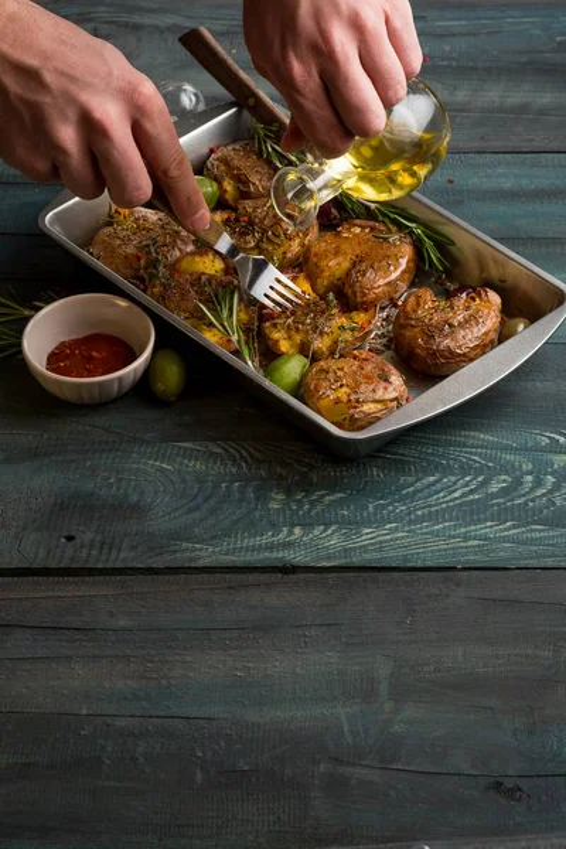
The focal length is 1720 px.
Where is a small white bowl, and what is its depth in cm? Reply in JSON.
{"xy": [81, 326], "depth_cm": 104.7}
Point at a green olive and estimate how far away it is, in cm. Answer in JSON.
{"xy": [167, 374], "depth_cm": 102.4}
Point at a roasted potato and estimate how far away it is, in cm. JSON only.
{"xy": [361, 263], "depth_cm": 105.9}
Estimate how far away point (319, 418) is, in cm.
95.4
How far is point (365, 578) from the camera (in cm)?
95.1
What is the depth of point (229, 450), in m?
1.009
